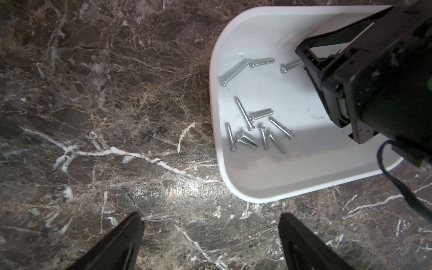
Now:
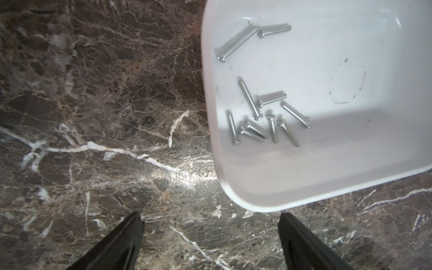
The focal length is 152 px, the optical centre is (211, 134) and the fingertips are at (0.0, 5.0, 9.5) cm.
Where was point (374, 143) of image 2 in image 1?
[348, 151]
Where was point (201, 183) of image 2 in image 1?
[203, 185]
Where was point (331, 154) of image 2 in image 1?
[313, 161]
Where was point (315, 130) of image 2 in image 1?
[298, 141]
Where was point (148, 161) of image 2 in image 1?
[159, 164]
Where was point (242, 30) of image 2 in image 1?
[238, 62]
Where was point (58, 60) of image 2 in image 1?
[95, 82]
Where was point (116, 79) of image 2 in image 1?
[139, 97]
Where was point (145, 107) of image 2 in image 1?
[160, 119]
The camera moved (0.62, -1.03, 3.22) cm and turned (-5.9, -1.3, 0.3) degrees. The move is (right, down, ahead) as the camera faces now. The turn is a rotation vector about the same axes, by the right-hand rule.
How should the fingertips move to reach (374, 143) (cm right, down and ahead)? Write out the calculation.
Match in image 1: (348, 151)
Lens distortion: small
Without the rotation = (348, 151) rotated by (5.9, 1.3, -0.3) degrees = (354, 135)
Parallax in x = 354 − 374 = -20 px
Pixels from centre = 354 − 211 = 143 px
Depth = (focal length × move right − pixels from centre × move ahead) / parallax = (152 × 0.62 − 143 × 3.22) / (-20) = (94.24 − 460.46) / (-20) = -366.22 / (-20) = 18.3 cm
Right of the camera ≈ 19.7 cm
Down from the camera ≈ 0.9 cm
From the fingertips = (right, down, depth) − fingertips = (19.7, 0.9, 18.3) − (0.0, 5.0, 9.5) = (19.7, -4.1, 8.8) cm
Would closing now pinch that exact spot? no
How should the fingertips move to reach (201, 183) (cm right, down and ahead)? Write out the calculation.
Match in image 1: (203, 185)
Lens distortion: small
Without the rotation = (203, 185) rotated by (5.9, 1.3, -0.3) degrees = (207, 168)
Parallax in y = 168 − 183 = -15 px
Pixels from centre = 168 − 134 = 34 px
Depth = (focal length × move down − pixels from centre × move ahead) / parallax = (152 × (-1.03) − 34 × 3.22) / (-15) = (-156.56 − 109.48) / (-15) = -266.04 / (-15) = 17.7 cm
Right of the camera ≈ -1.1 cm
Down from the camera ≈ 5.3 cm
From the fingertips = (right, down, depth) − fingertips = (-1.1, 5.3, 17.7) − (0.0, 5.0, 9.5) = (-1.1, 0.3, 8.2) cm
Would closing now pinch that exact spot? no
